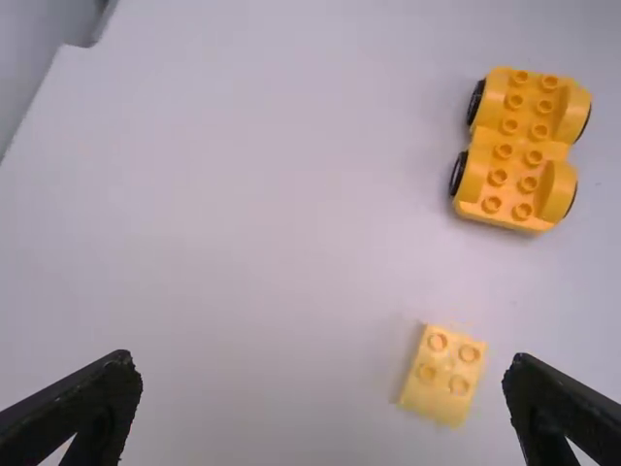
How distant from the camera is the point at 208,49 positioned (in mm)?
279

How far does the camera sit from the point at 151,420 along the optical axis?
0.22m

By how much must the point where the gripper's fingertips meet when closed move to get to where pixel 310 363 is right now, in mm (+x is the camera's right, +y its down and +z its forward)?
(-5, 38, 123)

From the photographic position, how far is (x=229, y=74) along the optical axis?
0.27 metres

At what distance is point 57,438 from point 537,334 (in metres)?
0.22

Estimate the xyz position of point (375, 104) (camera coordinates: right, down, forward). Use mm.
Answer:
(37, -88, 251)

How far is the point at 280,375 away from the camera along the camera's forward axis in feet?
0.72

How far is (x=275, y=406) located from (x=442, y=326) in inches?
4.15

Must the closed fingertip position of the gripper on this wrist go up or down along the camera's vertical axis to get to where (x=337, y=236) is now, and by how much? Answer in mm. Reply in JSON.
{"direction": "up", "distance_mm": 35}

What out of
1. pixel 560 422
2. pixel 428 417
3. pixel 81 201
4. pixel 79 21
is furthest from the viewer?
pixel 79 21

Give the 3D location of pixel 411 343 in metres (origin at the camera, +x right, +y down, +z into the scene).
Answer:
(0.052, 0.060, 0.213)

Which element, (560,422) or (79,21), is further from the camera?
(79,21)

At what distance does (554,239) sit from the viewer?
0.22m

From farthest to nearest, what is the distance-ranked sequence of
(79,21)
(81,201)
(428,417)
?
1. (79,21)
2. (81,201)
3. (428,417)

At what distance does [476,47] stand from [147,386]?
0.30 m

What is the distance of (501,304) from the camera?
0.696 ft

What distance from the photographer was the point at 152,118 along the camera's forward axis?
0.890ft

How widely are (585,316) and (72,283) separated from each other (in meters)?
0.31

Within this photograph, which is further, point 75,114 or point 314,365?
point 75,114

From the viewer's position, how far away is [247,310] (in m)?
0.23

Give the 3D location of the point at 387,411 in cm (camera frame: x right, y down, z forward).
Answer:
(3.8, 9.6, 20.7)

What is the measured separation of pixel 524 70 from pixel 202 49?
0.23 m

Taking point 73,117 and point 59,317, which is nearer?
point 59,317

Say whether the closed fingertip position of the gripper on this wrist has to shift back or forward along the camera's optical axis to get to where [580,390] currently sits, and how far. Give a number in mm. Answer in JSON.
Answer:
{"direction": "back", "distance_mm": 23}

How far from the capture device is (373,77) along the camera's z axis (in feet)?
0.84

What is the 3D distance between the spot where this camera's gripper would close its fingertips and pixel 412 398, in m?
0.12

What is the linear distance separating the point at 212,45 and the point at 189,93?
4.2 centimetres
